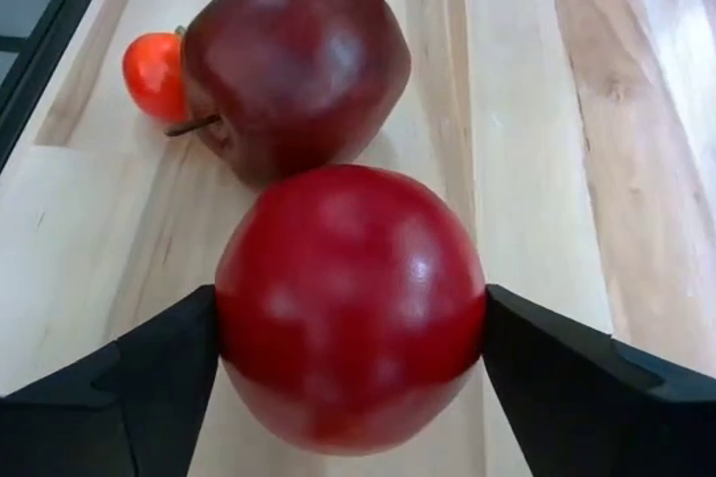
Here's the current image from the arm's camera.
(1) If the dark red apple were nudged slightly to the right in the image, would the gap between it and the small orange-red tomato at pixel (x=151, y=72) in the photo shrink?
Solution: no
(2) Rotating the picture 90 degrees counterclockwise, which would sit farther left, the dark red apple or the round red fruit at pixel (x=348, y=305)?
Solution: the dark red apple
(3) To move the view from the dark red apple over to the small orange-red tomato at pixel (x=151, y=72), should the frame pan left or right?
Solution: left
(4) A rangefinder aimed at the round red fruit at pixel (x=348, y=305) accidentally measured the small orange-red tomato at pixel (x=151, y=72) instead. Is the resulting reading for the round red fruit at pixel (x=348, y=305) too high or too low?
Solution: too high
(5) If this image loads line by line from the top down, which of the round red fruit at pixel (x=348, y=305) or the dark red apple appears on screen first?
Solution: the dark red apple
